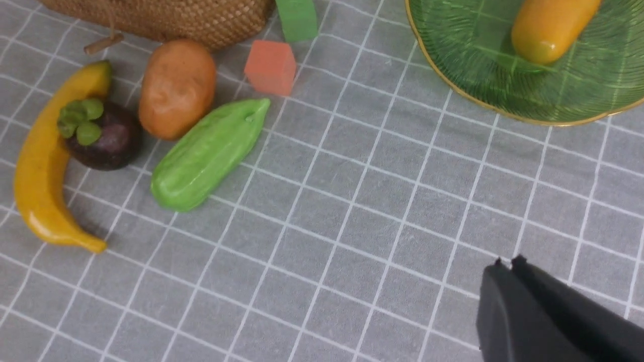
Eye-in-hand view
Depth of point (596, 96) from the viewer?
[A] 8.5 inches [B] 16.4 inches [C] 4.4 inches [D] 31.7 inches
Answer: B
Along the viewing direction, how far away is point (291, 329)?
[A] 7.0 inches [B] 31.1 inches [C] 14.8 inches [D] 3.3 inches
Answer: C
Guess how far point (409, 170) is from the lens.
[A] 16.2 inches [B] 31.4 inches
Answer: A
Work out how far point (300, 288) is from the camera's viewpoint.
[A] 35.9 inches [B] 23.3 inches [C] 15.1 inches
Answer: C
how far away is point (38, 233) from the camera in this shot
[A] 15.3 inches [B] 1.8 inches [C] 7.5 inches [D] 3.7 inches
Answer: A
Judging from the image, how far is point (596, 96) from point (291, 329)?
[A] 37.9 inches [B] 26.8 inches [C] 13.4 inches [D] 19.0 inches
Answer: C
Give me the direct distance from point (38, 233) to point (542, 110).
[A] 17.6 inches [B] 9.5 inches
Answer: A
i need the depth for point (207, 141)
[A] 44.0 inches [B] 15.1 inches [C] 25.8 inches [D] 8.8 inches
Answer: B
